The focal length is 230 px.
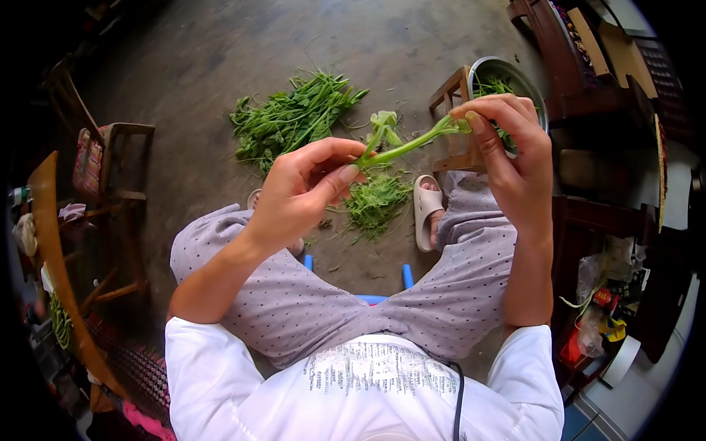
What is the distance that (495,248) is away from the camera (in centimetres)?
30.9

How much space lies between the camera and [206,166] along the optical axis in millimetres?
696

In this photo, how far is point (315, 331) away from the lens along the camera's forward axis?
40.1cm

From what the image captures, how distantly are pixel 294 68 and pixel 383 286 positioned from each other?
0.84 m

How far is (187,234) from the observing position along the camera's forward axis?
0.953 feet

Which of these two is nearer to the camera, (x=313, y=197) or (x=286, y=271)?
(x=313, y=197)

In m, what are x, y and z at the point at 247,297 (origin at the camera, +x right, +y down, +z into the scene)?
(-0.171, 0.124, 0.330)

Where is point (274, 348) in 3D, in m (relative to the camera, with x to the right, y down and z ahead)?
(-0.145, 0.233, 0.355)

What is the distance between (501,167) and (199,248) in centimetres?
38.2

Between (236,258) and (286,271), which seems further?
(286,271)

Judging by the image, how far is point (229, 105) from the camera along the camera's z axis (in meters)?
0.66

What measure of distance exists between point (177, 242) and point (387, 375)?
36.9 cm

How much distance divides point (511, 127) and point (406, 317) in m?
0.38

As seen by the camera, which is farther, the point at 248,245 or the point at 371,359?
the point at 371,359

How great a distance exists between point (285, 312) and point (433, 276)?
0.954ft

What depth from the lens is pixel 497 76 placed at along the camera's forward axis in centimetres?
41.1

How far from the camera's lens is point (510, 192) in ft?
0.47

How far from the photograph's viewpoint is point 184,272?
0.886 feet

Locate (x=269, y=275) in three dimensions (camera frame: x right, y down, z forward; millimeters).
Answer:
(-148, 97, 378)

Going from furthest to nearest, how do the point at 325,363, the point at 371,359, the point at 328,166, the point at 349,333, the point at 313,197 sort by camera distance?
the point at 349,333, the point at 371,359, the point at 325,363, the point at 328,166, the point at 313,197

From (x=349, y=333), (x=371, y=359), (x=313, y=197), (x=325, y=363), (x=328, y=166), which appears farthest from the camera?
(x=349, y=333)

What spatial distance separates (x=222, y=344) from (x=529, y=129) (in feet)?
1.29

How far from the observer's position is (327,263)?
788mm
